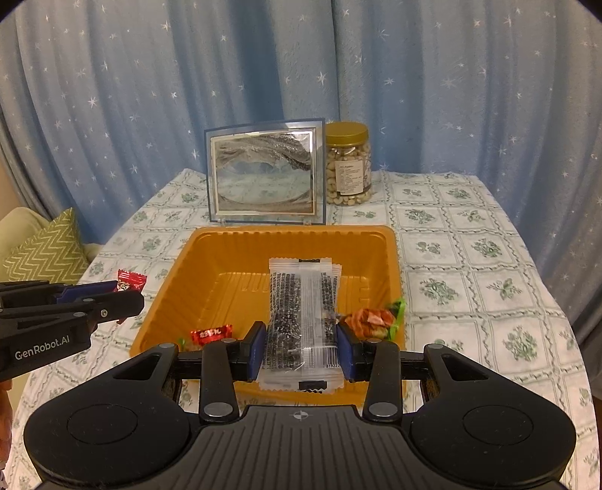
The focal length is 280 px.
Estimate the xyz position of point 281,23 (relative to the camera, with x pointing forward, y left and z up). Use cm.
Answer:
(41.0, 3.6, 46.8)

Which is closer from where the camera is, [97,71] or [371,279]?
[371,279]

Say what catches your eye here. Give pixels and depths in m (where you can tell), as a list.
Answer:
- blue curtain (263,75): 0.575 m
- green zigzag cushion (45,253)
- white tablecloth (470,264): 0.356 m
- clear packet (301,320)
- gold-lidded jar (348,166): 0.460 m
- orange tray (211,241): 0.381 m

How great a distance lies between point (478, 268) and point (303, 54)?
1.667 feet

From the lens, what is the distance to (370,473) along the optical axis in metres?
0.039

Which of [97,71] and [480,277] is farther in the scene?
[97,71]

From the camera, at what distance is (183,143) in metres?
0.671

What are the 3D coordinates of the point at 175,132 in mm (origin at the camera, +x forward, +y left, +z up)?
(652, 335, 345)

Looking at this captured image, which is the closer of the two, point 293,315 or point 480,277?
point 293,315

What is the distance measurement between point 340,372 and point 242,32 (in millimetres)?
698

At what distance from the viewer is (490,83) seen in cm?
45.6

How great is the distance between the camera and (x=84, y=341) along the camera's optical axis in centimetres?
11.1

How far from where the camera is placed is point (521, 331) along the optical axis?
25.9cm

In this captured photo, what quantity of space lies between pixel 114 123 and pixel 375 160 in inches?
30.15

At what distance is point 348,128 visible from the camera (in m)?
0.454

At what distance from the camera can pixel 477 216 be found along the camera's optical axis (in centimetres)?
42.9

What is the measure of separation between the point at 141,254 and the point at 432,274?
0.496 metres

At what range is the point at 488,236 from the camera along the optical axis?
1.276ft
